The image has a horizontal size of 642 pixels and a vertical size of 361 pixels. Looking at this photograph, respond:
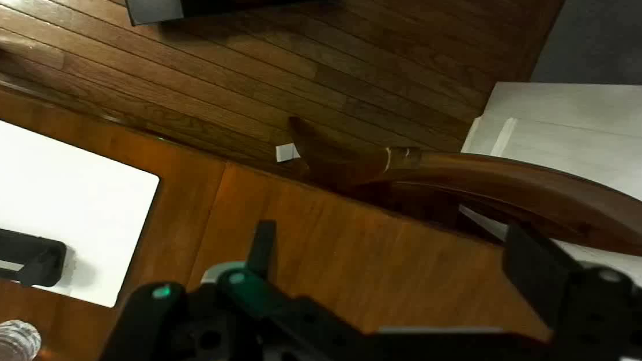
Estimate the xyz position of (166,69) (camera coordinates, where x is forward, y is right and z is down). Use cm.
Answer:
(126.8, -46.5, -33.4)

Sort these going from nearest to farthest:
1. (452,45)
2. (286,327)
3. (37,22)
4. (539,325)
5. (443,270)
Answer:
(286,327) < (443,270) < (539,325) < (37,22) < (452,45)

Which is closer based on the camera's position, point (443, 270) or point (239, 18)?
point (443, 270)

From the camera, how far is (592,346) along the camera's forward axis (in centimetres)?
8.4

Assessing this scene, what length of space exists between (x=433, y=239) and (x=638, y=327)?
0.531 m

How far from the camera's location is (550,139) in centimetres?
101.8

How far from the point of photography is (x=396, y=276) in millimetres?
641

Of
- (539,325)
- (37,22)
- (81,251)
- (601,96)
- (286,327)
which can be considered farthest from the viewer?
(37,22)

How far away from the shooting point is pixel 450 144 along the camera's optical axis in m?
1.485

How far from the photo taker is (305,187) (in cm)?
58.3

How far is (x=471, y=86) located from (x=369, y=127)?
0.372 m

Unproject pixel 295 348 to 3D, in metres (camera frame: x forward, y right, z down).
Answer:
(0.084, -0.005, 0.034)

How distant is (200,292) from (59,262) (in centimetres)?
51.3

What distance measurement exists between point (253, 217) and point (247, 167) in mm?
70

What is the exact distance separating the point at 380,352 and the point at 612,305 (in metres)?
0.060

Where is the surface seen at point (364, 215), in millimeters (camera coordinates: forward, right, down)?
(606, 62, 50)

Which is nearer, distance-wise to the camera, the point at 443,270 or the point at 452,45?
the point at 443,270

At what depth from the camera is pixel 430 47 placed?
54.63 inches

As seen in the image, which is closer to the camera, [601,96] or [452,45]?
[601,96]

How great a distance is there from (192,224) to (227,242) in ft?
0.174

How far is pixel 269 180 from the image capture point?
0.571m

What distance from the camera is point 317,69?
4.421 ft

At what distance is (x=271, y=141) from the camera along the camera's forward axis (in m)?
1.376
